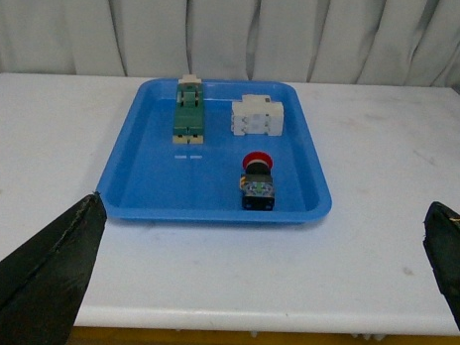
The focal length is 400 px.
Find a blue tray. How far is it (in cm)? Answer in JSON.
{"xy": [144, 179], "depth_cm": 49.8}
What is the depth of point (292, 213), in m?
0.418
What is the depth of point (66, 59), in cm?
72.8
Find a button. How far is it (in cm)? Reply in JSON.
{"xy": [258, 183], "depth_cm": 45.1}
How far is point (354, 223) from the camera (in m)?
0.447
